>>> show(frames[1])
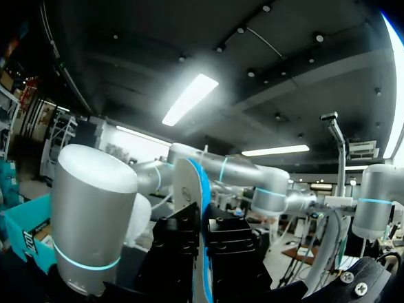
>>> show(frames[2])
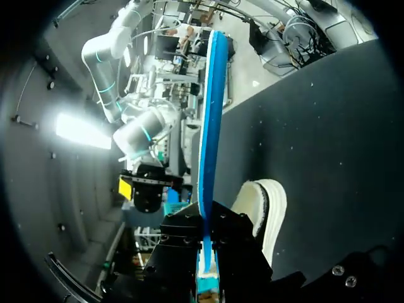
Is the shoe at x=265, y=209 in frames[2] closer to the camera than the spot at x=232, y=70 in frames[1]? Yes.
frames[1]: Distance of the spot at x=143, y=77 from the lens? Roughly 2.66 metres.
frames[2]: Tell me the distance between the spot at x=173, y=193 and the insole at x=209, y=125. Roughly 1.54 metres.
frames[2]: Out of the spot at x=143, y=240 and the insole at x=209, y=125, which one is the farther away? The spot at x=143, y=240.
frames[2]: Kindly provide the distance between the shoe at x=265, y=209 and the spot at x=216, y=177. Roughly 0.27 metres.
